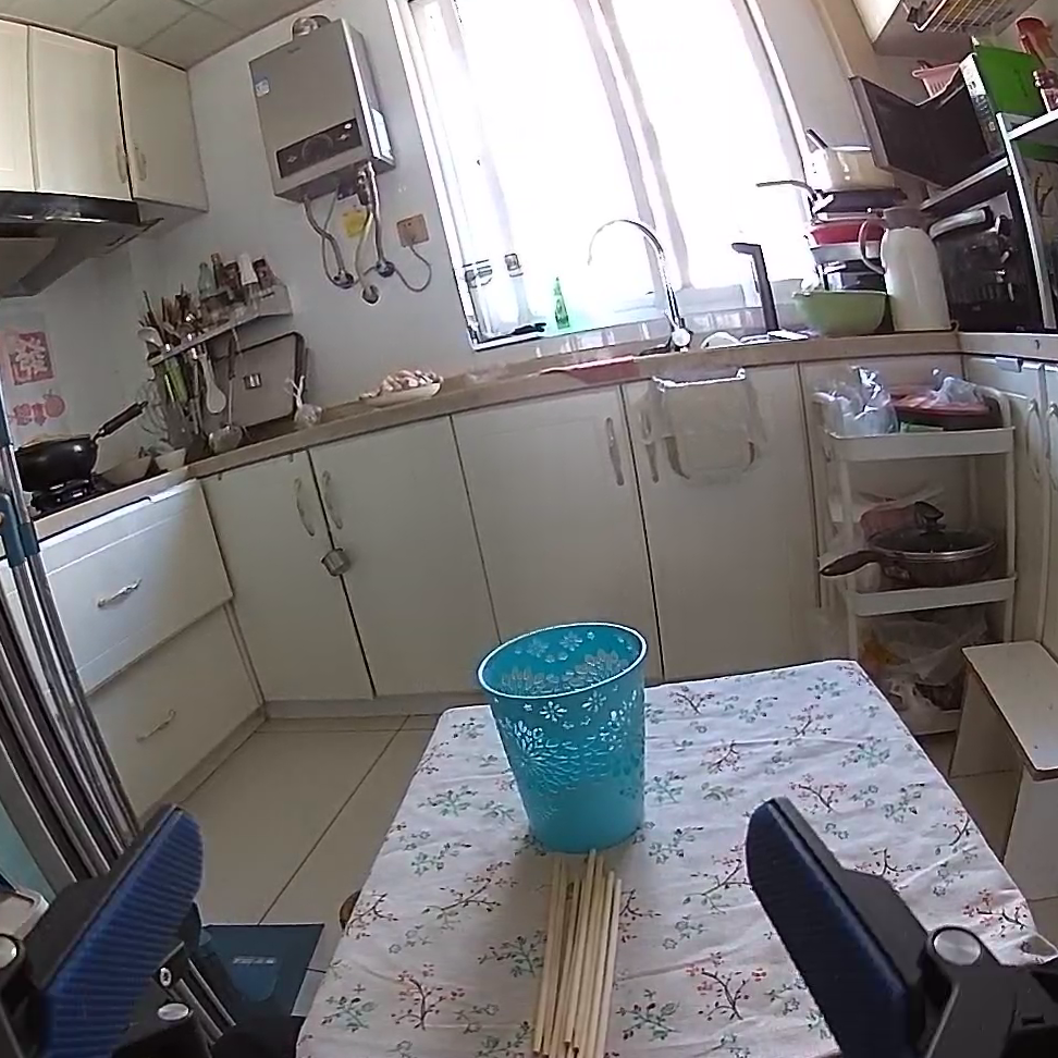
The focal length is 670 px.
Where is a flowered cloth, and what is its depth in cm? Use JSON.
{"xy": [434, 973], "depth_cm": 42.9}
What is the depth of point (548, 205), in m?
1.664
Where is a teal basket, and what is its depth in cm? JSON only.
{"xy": [592, 728], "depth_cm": 47.7}
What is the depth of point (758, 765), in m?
0.571
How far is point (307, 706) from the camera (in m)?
1.825
